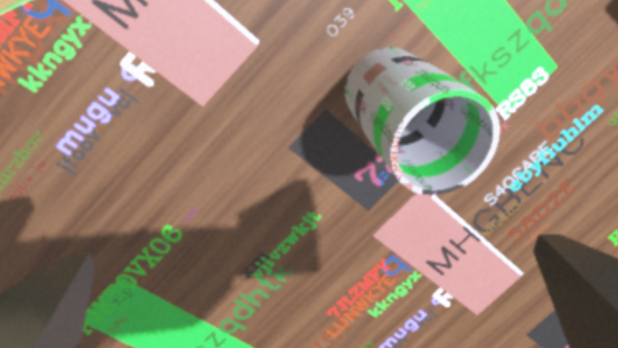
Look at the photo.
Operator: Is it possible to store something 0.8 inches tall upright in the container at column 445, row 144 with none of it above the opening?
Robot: Yep
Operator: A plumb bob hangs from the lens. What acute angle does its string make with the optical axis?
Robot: 33°
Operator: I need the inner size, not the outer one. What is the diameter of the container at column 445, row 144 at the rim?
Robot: 1.3 inches
